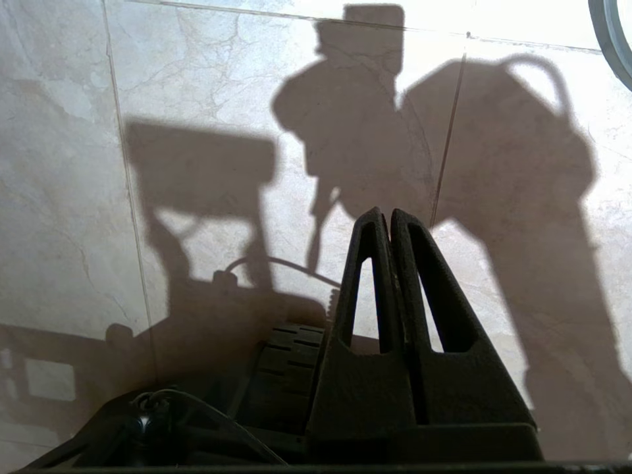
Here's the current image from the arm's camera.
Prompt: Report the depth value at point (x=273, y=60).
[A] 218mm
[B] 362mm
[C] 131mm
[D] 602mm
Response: [B]

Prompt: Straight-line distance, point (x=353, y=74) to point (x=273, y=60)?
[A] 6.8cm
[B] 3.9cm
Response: [A]

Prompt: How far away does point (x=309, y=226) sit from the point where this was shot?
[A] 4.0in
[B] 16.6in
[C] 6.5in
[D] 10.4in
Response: [B]

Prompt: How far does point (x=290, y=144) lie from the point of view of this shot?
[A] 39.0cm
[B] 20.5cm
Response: [A]

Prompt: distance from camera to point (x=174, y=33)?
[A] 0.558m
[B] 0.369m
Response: [B]

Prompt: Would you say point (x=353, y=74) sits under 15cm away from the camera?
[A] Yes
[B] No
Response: [B]

